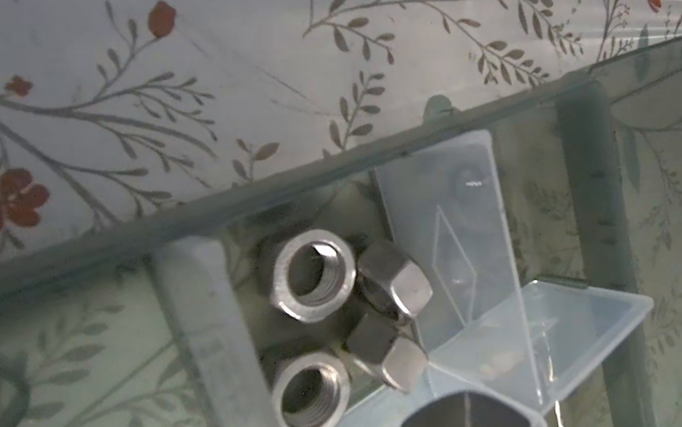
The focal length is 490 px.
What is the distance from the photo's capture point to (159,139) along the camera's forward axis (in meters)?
0.14

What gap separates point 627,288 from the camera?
0.16 metres

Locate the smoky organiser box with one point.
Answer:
[68, 261]

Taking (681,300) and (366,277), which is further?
(681,300)

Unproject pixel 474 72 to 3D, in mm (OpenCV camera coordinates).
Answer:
(52, -51, 182)

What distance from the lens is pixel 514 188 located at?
0.629 ft

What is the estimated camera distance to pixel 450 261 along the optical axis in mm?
139

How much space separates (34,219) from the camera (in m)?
0.13

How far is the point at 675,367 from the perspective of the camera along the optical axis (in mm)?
261

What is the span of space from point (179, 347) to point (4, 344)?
33 mm

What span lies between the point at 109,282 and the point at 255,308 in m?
0.04

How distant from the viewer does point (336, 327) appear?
15.7cm

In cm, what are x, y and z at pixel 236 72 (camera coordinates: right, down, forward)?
(-2.6, -3.6, 14.5)

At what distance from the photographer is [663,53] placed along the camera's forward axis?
9.51 inches

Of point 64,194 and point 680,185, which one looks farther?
point 680,185

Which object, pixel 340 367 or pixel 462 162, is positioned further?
pixel 340 367

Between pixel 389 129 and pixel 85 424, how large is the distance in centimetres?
10.9

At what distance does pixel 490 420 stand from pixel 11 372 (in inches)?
4.10
